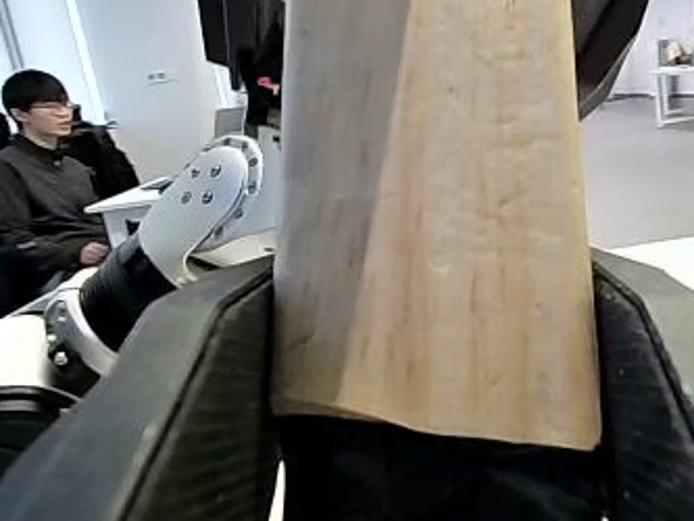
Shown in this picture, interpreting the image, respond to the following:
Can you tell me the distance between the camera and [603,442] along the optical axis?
7.6cm

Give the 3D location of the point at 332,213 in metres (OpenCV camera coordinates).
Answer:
(-0.002, -0.006, 0.085)

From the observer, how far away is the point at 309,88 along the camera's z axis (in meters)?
0.088

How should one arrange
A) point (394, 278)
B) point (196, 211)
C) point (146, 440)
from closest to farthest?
1. point (146, 440)
2. point (394, 278)
3. point (196, 211)

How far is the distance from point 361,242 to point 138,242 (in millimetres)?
252

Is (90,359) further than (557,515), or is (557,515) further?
(90,359)

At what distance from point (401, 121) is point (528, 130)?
1.7 cm

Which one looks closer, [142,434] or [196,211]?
[142,434]

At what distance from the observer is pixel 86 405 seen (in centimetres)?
6.4

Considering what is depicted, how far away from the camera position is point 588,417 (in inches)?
2.92

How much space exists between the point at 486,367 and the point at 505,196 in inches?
0.86

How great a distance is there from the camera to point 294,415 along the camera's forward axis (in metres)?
0.085

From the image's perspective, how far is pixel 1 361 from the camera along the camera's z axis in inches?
12.87

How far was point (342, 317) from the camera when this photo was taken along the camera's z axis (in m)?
0.082

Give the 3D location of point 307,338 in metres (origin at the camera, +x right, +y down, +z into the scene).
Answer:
(-0.005, 0.010, 0.084)

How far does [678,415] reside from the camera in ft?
0.188

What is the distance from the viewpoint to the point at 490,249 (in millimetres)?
79

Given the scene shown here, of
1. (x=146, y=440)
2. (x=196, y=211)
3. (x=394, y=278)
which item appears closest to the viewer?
(x=146, y=440)

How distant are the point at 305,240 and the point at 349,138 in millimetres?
15

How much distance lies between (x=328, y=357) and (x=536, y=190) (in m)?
0.034

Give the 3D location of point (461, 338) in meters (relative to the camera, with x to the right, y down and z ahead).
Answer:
(0.014, 0.010, 0.078)

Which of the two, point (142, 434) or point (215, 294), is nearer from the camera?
point (142, 434)

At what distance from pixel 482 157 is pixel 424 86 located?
1.2 cm
